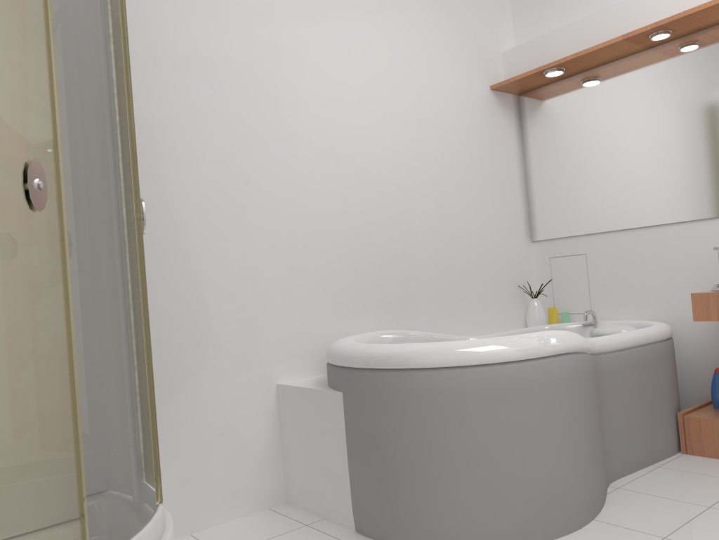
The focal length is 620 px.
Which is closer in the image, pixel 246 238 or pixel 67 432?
pixel 67 432

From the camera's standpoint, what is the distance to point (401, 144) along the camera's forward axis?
10.2 feet

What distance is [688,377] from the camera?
3074 millimetres

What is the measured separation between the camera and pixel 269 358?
2557mm

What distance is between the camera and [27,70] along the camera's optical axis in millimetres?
1298

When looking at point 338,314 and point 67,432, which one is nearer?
point 67,432

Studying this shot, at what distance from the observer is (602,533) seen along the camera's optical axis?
201cm

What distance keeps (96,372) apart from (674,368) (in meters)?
2.43

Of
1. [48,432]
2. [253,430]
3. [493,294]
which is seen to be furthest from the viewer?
[493,294]

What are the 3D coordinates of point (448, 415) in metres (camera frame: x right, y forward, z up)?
(0.28, 1.97, -0.46)

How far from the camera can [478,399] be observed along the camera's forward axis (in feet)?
6.42

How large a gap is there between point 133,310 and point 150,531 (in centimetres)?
69

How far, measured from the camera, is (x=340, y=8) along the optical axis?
2934mm

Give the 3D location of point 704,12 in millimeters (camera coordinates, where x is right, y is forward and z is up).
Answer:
(1511, 2726, 1127)

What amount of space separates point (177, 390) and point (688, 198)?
2.51 meters

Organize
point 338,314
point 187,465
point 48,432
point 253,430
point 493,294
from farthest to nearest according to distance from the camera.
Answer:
point 493,294 > point 338,314 > point 253,430 > point 187,465 > point 48,432

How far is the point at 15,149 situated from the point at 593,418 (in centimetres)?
196

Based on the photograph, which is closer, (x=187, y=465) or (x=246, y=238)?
(x=187, y=465)

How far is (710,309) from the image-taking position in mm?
2639

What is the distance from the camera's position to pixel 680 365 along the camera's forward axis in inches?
122

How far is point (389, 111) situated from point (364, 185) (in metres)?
0.43

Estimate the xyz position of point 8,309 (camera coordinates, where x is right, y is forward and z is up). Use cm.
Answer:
(-69, 122, -8)

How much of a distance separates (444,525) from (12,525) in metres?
1.26
